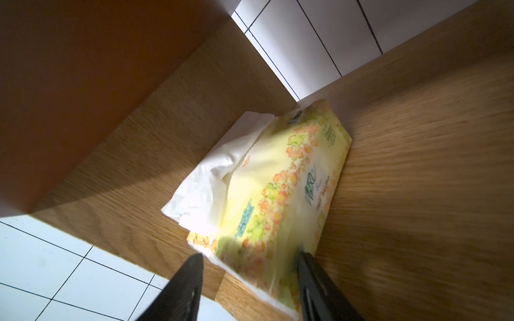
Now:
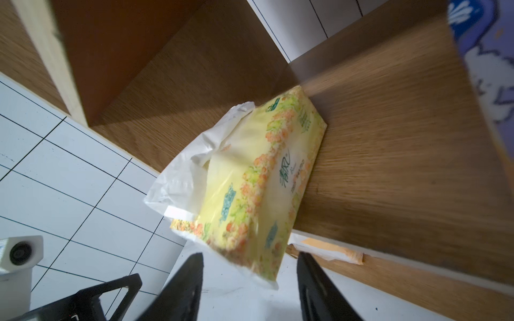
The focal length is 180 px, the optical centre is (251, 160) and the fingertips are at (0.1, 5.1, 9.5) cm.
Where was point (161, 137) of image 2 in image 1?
[138, 213]
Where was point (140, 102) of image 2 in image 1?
[111, 170]
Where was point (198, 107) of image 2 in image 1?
[190, 166]
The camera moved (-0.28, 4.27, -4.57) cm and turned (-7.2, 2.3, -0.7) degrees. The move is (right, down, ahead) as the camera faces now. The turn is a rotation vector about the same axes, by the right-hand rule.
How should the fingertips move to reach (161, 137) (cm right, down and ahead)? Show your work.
In image 1: (138, 213)
Lens distortion: small, but non-square pixels can throw off triangulation
Depth by eye ≈ 18.9 cm
Right of the camera = (x - centre x) · depth / focal length = (161 - 251) · 18.9 / 180 = -9.4 cm
Down from the camera = (y - centre y) · depth / focal length = (137 - 160) · 18.9 / 180 = -2.4 cm
Offset = (right, down, depth) - fingertips = (-9.4, -2.4, 18.9) - (0.1, 5.1, 9.5) = (-9.5, -7.5, 9.4) cm
If I closed now, would that point be between the fingertips? no
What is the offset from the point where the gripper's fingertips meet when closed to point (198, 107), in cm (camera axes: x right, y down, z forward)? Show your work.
In image 1: (190, 166)
Lens distortion: small, but non-square pixels can throw off triangulation
Depth by eye ≈ 21.6 cm
Right of the camera ≈ -6.3 cm
Down from the camera ≈ -5.9 cm
Offset = (right, down, depth) - fingertips = (-6.3, -5.9, 21.6) - (0.1, 5.1, 9.5) = (-6.4, -11.0, 12.1) cm
If I closed now, would that point be between the fingertips? no
